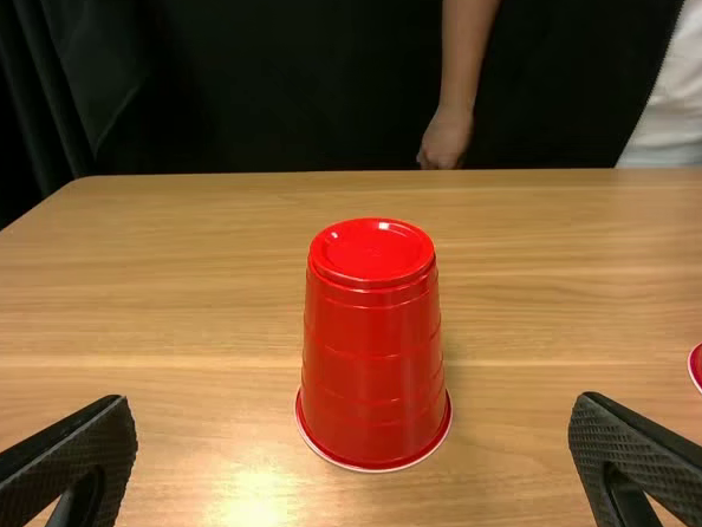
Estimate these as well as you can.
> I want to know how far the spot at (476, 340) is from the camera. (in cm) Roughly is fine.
Roughly 34cm from the viewpoint.
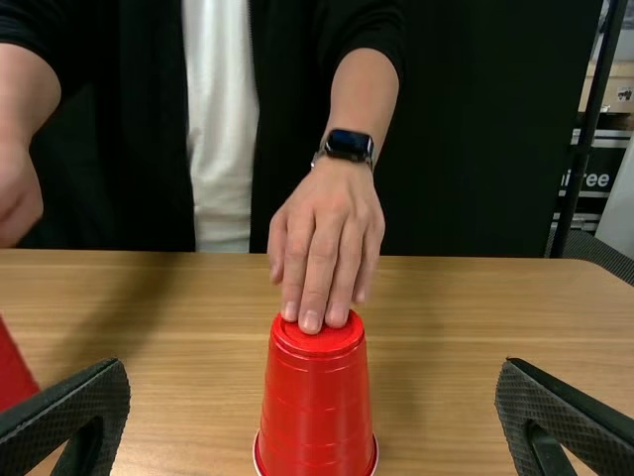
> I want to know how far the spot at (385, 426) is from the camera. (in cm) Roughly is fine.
Roughly 32cm from the viewpoint.
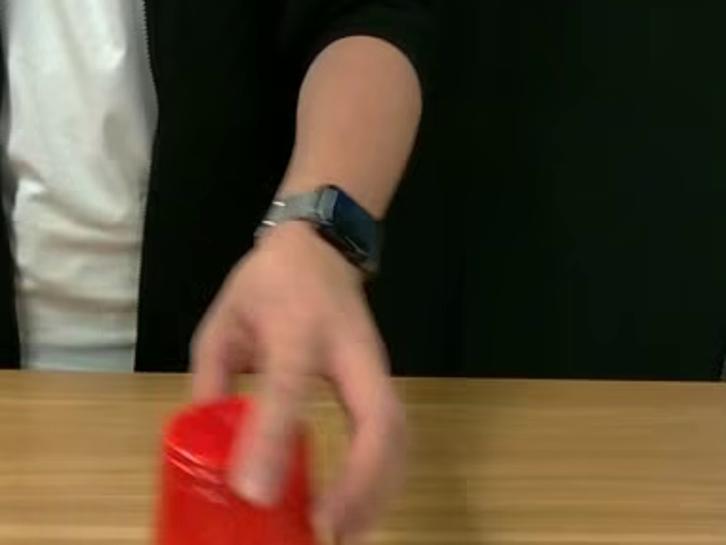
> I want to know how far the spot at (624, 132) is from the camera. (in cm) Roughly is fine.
Roughly 85cm from the viewpoint.
